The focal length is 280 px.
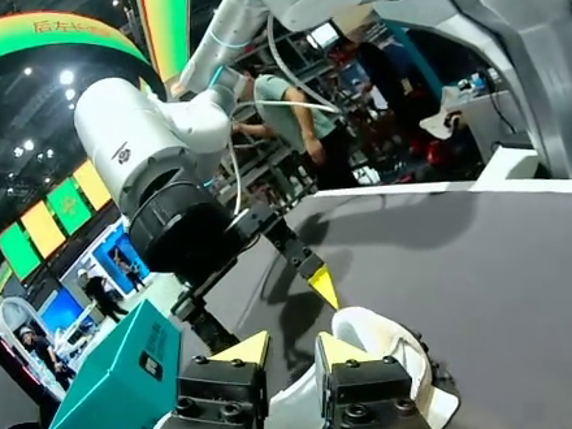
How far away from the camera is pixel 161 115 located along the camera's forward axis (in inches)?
11.37

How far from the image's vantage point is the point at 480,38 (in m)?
0.383

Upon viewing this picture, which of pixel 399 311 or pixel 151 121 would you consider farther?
pixel 399 311

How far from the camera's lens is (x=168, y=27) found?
4.020 metres

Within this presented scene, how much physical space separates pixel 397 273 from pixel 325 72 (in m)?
2.614

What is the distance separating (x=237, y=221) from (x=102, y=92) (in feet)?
0.773

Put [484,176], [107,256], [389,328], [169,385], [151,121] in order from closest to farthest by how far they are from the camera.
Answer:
[389,328], [151,121], [169,385], [484,176], [107,256]

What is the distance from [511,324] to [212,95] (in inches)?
26.23

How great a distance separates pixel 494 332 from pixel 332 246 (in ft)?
1.266

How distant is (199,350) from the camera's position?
1.702 feet

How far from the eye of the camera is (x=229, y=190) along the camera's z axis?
7.511 feet

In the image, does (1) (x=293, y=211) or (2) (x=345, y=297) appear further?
(1) (x=293, y=211)

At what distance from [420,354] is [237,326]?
429 millimetres

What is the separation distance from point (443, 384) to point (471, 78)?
1263 millimetres

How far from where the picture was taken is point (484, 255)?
0.255 m

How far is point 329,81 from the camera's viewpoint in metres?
2.547

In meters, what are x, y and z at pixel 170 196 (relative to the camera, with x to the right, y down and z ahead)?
(-0.077, -0.013, 0.173)

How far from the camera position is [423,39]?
0.950 meters

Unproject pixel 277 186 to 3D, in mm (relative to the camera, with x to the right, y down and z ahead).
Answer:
(-80, -259, 2542)

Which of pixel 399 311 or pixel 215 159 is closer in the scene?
pixel 399 311

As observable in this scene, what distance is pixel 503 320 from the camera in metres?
0.175

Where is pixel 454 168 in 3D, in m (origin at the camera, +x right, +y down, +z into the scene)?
(1.307, -0.387, 1.851)

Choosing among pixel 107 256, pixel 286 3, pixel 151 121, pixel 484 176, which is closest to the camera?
pixel 151 121
